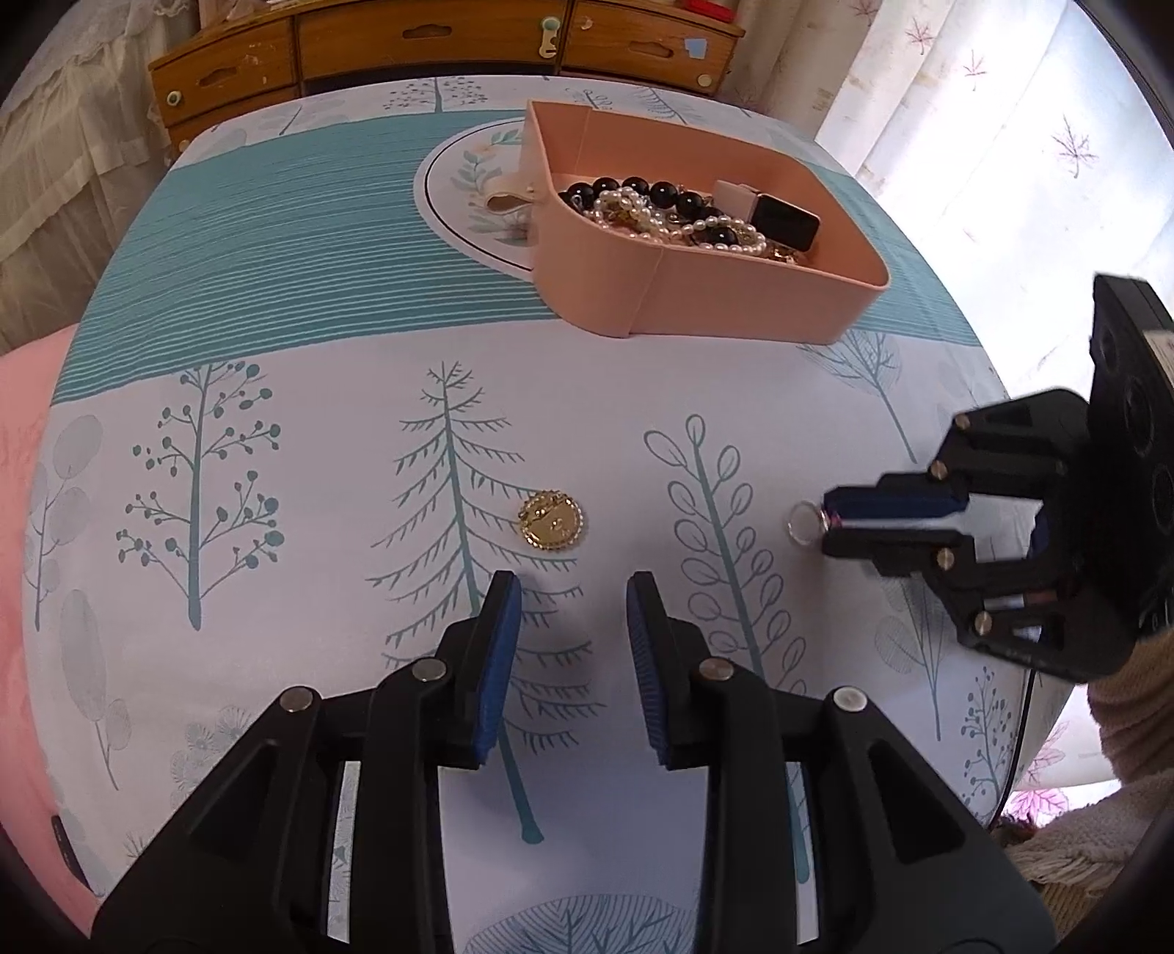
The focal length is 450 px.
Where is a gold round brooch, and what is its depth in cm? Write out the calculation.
Position in the image: (552, 520)
Opposite edges: (518, 521), (583, 521)
Size in the image = 583 - 518 = 65 px
Actual size ≈ 2.0 cm
Distance = focal length * actual size / size in the image = 450 * 2.0 / 65 = 13.8 cm
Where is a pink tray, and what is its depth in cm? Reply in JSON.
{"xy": [732, 293], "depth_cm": 16.2}
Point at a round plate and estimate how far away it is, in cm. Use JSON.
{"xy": [469, 189], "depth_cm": 20.8}
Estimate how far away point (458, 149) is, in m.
0.227
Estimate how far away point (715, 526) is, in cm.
15.1
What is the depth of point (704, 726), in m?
0.067
